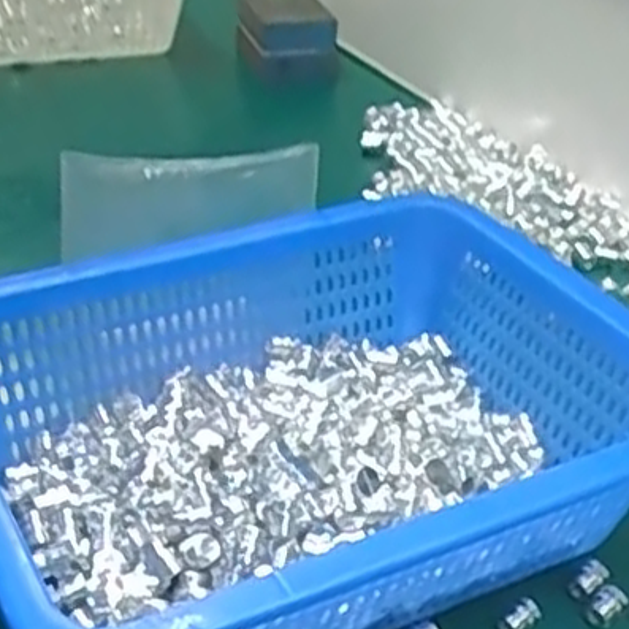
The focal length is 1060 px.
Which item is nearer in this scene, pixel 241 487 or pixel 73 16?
pixel 241 487

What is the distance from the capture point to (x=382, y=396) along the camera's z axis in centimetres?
52.8

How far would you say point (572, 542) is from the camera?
457 millimetres

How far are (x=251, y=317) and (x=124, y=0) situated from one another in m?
0.525

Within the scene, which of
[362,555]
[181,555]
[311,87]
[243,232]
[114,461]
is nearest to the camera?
[362,555]

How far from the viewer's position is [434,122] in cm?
89.5

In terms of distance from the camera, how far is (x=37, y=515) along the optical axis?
1.443 feet

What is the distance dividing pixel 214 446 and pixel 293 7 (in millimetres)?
607

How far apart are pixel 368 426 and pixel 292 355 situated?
0.071 metres

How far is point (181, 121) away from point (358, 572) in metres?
0.781

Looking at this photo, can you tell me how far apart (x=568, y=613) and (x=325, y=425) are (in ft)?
0.441

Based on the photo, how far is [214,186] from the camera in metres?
0.525

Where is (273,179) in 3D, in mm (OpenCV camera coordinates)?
(-21, -67, 544)

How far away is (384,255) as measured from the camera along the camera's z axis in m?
0.566

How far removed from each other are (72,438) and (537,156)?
0.467 metres

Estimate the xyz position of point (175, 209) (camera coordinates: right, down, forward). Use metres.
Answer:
(-0.068, -0.050, 0.520)

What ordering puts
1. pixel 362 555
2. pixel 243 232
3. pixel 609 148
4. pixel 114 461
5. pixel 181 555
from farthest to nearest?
pixel 609 148 → pixel 243 232 → pixel 114 461 → pixel 181 555 → pixel 362 555

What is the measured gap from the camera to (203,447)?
1.492ft

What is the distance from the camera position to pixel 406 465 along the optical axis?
18.75 inches

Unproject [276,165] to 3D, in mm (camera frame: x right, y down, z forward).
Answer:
(-19, -74, 539)

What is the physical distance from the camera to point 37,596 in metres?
0.316

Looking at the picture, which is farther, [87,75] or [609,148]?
[87,75]

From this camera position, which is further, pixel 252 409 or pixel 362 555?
pixel 252 409
